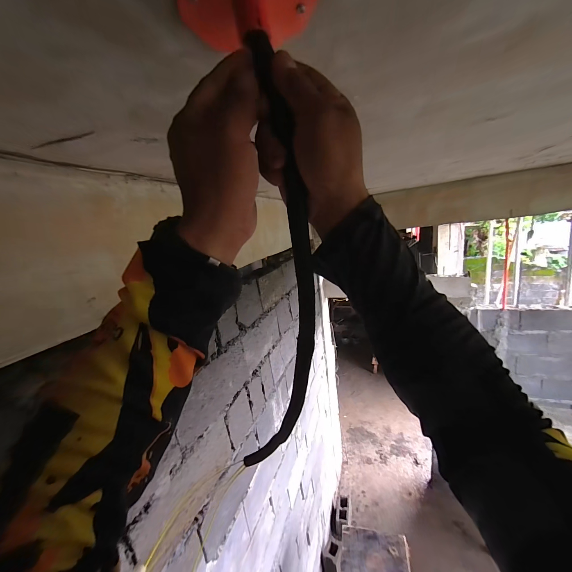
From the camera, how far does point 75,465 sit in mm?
144

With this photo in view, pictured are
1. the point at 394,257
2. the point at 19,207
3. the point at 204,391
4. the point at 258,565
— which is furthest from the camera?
the point at 258,565

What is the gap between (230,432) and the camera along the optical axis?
94.7 centimetres

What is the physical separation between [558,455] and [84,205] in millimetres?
801

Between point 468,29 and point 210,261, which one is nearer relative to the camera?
point 210,261

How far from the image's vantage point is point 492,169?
1289 mm

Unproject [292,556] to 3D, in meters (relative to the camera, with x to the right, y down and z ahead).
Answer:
(0.037, 1.470, 1.376)

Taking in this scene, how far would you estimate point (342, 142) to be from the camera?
0.592 ft

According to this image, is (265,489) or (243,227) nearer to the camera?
(243,227)

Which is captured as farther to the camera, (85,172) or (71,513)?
(85,172)

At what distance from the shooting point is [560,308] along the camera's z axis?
1763mm

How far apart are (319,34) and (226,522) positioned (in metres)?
1.274

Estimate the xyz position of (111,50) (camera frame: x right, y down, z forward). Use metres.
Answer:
(-0.156, -0.210, 0.226)

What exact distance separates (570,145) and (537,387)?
5.722 ft

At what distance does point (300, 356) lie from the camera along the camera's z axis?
27.7 cm

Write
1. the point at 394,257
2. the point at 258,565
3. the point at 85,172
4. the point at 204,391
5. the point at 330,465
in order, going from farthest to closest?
the point at 330,465
the point at 258,565
the point at 204,391
the point at 85,172
the point at 394,257

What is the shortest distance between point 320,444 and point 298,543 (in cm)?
66.7

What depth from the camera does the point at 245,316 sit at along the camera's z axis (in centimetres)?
109.0

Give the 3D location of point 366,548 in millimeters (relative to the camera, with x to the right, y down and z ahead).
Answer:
(374, 1225, 1185)

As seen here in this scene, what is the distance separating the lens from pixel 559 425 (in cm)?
142.8

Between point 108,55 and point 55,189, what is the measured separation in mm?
390

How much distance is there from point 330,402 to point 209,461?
5.857 feet

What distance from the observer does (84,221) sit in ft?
1.903
